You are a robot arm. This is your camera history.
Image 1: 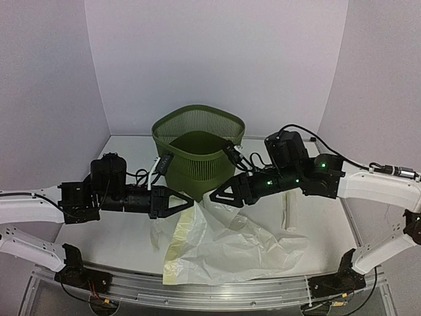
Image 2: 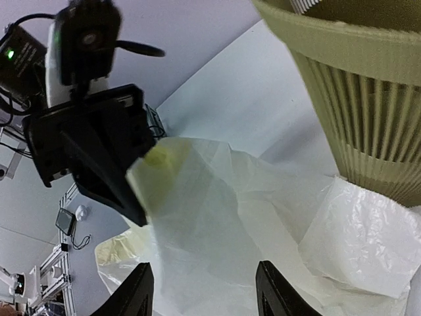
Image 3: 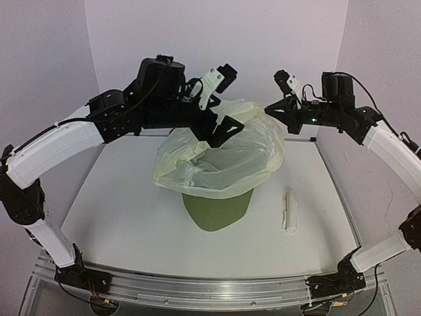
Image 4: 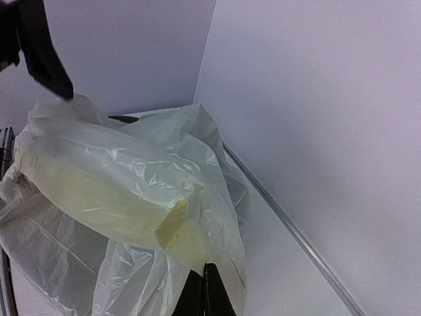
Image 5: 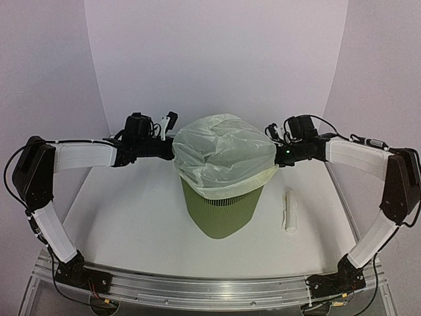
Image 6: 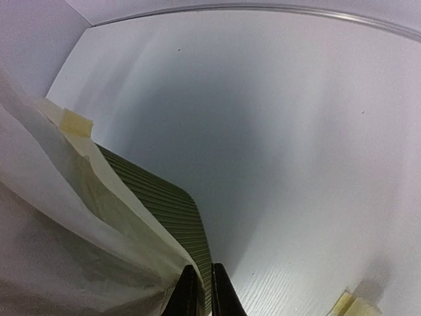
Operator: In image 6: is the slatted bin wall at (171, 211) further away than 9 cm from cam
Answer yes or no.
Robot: yes
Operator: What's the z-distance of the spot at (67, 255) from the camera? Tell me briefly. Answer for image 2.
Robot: Roughly 62.3 cm from the viewpoint.
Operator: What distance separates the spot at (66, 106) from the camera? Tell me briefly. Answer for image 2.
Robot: Somewhere near 14.1 cm.
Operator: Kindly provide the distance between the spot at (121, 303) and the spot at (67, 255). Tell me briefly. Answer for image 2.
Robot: Close to 76.8 cm.
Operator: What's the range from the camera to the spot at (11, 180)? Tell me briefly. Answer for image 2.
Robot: Somewhere near 95.9 cm.
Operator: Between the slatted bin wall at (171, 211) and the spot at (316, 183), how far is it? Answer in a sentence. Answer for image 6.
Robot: That's roughly 16.2 cm.
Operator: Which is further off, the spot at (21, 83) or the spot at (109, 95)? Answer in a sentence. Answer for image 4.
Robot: The more distant is the spot at (109, 95).
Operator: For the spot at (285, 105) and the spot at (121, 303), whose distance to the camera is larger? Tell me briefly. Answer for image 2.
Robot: The spot at (285, 105), I'd say.
